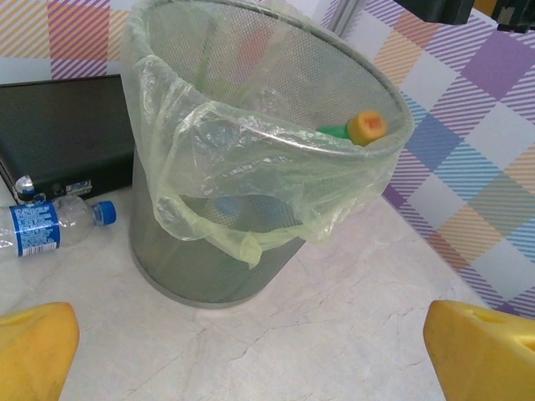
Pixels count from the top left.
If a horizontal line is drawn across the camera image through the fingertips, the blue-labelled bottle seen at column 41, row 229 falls above it.
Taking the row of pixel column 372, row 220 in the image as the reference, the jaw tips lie below it.
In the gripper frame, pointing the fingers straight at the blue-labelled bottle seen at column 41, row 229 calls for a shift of 224 millimeters left and 129 millimeters down.
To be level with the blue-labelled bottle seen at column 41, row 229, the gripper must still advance 249 millimeters.
